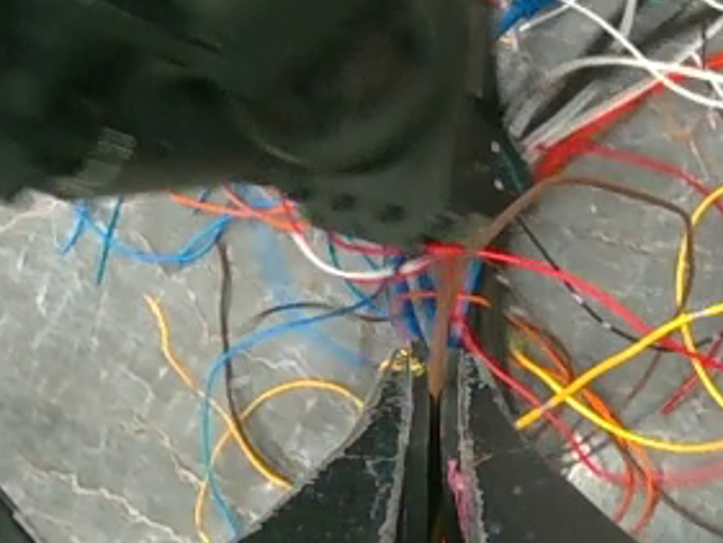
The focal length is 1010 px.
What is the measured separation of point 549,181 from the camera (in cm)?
40.7

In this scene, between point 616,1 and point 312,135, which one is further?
point 616,1

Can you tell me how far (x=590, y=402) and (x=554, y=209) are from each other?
8.1cm

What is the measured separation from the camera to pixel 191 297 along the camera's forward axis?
469mm

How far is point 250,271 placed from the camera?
459 mm

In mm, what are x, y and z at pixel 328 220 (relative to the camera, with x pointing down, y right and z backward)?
(-17, -10, -332)

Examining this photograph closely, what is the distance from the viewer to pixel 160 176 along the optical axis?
9.47 inches

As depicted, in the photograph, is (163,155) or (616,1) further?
(616,1)

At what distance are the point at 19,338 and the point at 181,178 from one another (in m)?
0.291

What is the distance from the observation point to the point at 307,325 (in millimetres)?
439

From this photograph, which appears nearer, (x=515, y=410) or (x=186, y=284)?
(x=515, y=410)

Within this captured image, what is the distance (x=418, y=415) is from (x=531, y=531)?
3.4 cm

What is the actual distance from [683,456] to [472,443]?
27.6 cm

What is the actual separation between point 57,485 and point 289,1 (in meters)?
0.334

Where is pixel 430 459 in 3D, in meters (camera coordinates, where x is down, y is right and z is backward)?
(0.019, 0.007, -0.103)

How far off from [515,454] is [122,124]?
149mm

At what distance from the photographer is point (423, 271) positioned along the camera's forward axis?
0.414 metres

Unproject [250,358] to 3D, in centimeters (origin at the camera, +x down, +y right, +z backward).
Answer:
(3.8, -4.7, -44.5)

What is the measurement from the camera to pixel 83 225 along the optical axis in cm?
51.0

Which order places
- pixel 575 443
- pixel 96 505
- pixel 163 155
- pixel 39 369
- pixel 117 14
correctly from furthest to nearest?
pixel 39 369
pixel 96 505
pixel 575 443
pixel 163 155
pixel 117 14

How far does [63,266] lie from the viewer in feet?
1.665

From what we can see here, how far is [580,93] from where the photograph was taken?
416 millimetres

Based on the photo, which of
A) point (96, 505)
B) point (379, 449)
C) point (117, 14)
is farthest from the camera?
point (96, 505)
